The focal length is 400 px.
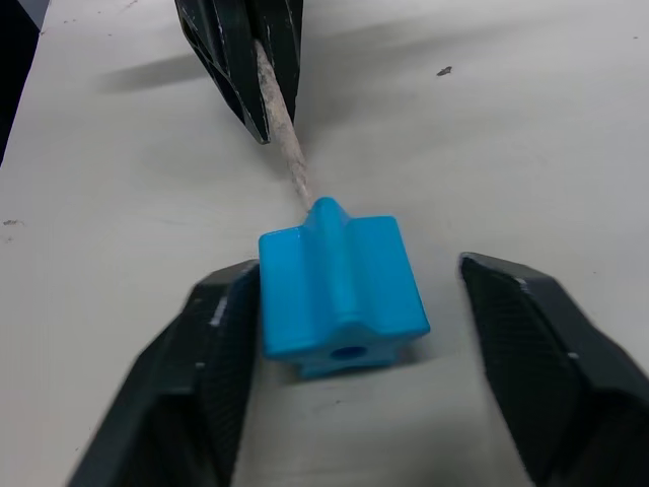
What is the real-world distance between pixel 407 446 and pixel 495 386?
0.075 feet

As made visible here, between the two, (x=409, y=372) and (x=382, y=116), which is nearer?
(x=409, y=372)

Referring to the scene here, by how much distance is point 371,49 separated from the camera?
15.2 cm

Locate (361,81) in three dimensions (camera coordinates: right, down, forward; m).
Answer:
(0.013, -0.057, 0.142)

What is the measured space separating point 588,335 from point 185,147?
0.397 feet

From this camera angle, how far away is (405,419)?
84 millimetres

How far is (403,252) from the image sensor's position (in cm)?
8.6

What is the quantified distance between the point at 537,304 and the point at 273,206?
0.240 ft

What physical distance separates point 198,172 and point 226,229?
0.025m

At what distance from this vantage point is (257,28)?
105 millimetres

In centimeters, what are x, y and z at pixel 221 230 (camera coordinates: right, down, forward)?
(-2.9, -0.3, 11.3)

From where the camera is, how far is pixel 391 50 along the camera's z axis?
0.495 feet

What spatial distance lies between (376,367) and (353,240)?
0.030 metres

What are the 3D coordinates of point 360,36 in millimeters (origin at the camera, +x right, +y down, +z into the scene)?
(14, -81, 156)

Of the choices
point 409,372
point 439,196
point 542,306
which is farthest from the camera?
point 439,196

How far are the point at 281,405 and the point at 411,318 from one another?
0.035m

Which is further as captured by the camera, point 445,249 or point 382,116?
point 382,116

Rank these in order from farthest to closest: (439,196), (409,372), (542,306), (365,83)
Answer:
(365,83), (439,196), (409,372), (542,306)

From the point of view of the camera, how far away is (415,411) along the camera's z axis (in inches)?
3.32

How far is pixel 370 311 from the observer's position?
2.93 inches

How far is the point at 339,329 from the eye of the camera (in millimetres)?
70

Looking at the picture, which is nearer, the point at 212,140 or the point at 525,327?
the point at 525,327

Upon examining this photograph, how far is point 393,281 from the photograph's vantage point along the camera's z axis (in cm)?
8.1
